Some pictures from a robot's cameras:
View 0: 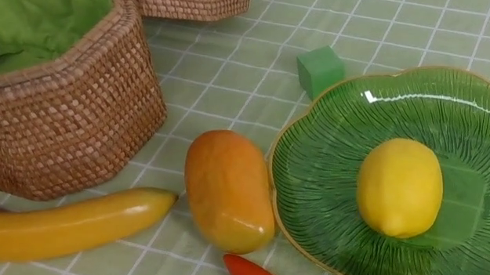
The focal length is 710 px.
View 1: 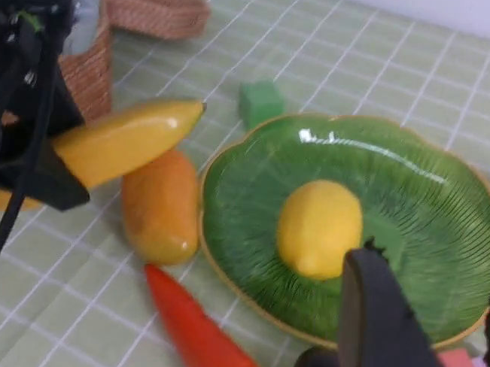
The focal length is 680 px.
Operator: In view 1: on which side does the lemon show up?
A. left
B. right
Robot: B. right
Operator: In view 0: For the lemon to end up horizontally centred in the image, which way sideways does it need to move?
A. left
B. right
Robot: A. left
